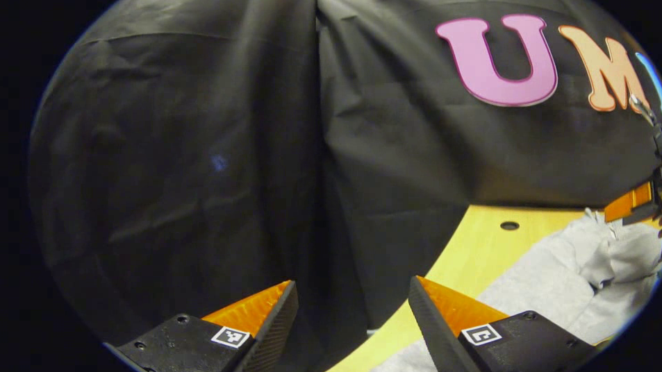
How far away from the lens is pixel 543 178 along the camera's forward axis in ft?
1.336

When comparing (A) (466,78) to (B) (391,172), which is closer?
(A) (466,78)

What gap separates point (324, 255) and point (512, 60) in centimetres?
84.9

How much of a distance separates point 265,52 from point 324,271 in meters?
0.713

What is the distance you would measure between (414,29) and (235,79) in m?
0.519

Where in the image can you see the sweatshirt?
(576, 273)

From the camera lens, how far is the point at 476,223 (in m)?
0.516

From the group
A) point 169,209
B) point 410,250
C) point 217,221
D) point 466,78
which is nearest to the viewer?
point 169,209

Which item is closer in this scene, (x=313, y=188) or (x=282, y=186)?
(x=282, y=186)

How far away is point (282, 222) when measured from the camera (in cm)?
50.2

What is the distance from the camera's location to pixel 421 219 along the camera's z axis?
0.651m

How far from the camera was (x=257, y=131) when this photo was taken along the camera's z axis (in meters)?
0.427

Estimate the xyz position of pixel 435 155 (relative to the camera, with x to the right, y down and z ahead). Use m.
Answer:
(0.299, -0.100, 0.582)

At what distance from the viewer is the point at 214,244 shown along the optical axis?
13.93 inches

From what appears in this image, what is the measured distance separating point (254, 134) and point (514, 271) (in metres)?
0.599

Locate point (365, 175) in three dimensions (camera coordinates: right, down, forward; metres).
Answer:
(0.104, -0.038, 0.676)

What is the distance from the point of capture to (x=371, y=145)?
2.129ft

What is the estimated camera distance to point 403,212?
0.669 meters
